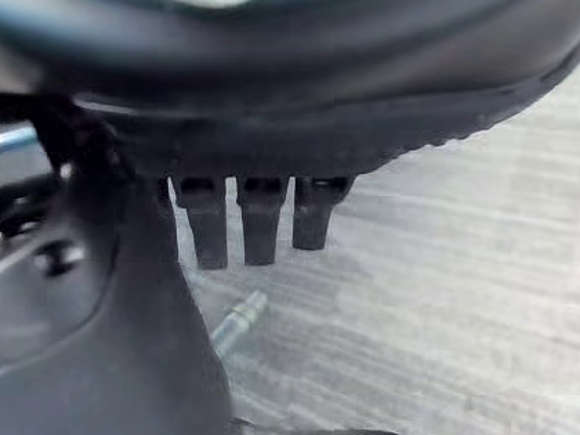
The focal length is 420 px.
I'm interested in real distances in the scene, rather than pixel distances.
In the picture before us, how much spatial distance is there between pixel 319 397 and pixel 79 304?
0.634 metres

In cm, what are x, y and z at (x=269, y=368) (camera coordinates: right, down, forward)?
(-3.4, 23.9, 66.4)

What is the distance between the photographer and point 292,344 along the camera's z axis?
67.9cm

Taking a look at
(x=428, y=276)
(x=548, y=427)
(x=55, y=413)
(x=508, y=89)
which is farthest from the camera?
(x=428, y=276)

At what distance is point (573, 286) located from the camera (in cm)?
65.3

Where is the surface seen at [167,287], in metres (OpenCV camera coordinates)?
(-0.020, 0.011, 0.065)

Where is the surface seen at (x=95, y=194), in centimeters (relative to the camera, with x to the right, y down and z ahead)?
(-2.5, -0.3, 5.2)

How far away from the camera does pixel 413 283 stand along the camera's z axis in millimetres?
699

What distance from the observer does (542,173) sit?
773 millimetres

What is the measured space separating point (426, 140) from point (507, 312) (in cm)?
65.5

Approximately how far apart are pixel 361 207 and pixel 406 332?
9.67 inches

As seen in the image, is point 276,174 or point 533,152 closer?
point 276,174

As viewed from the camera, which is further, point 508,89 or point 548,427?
point 548,427

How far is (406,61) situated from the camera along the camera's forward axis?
5.2 cm

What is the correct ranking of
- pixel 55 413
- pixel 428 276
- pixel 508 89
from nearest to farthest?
1. pixel 55 413
2. pixel 508 89
3. pixel 428 276

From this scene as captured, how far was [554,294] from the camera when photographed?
65.0cm

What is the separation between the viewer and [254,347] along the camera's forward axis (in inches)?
27.09

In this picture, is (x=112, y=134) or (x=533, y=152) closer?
(x=112, y=134)

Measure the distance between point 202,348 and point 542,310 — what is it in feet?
2.246

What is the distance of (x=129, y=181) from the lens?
5.8 centimetres

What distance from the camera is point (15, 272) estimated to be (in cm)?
4.3

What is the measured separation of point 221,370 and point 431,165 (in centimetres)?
80.2

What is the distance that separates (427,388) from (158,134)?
24.92 inches
